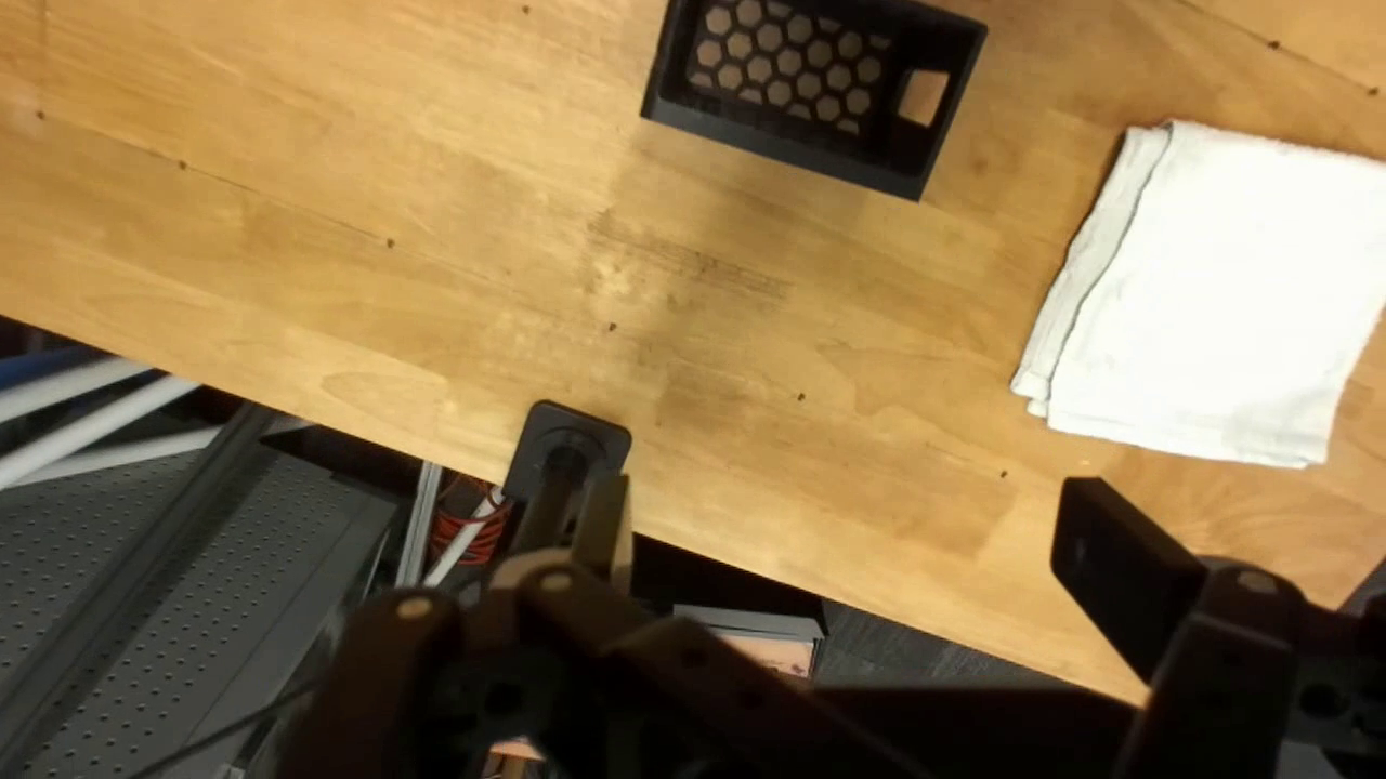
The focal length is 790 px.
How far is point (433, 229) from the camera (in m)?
0.51
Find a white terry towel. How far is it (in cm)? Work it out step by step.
Position in the image: (1210, 309)
Opposite edges: (1176, 452), (1240, 134)
Size in pixels = √((1240 − 1176)² + (452 − 134)²) = 324 px
True size ≈ 21.0 cm
Distance = focal length × true size ÷ size in pixels = 790 × 21.0 ÷ 324 = 51.2 cm
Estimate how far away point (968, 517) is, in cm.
59.0
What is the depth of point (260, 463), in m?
1.32
